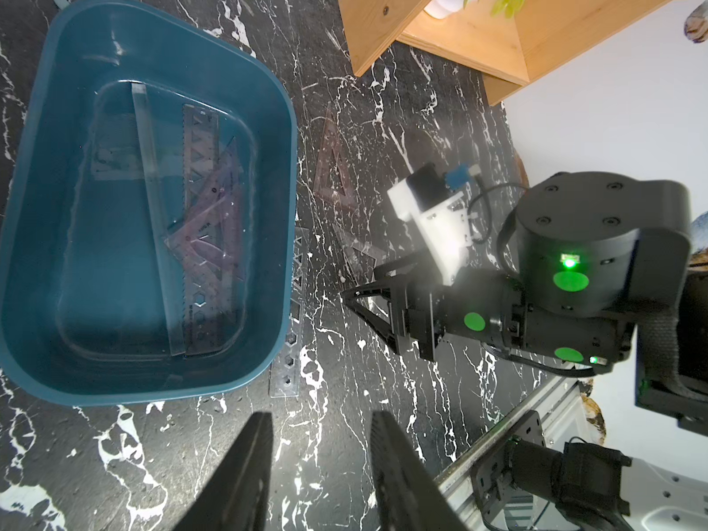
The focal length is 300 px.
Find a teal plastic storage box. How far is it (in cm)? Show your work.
Position in the image: (43, 240)
Endpoints: (118, 404), (200, 30)
Apparent size = sqrt((200 - 118)^2 + (404 - 30)^2) = 383 px
True size: about 24.4 cm
Distance from the camera = focal length * true size / apparent size = 300 * 24.4 / 383 = 19.1 cm
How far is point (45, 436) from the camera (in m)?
0.196
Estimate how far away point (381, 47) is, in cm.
36.3
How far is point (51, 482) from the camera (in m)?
0.195
